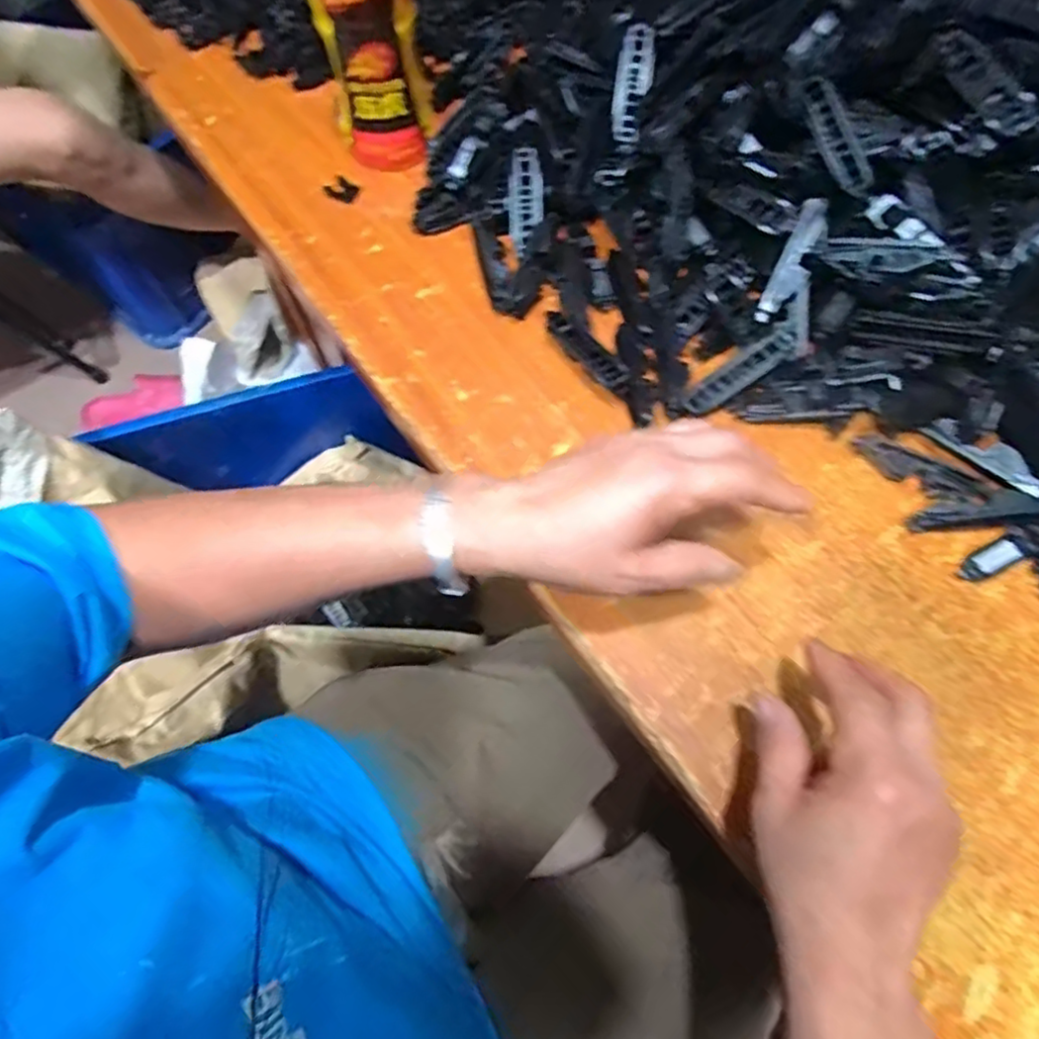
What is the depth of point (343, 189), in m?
0.512
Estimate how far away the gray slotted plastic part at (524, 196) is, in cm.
47.5
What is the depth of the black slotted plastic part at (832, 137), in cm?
41.1
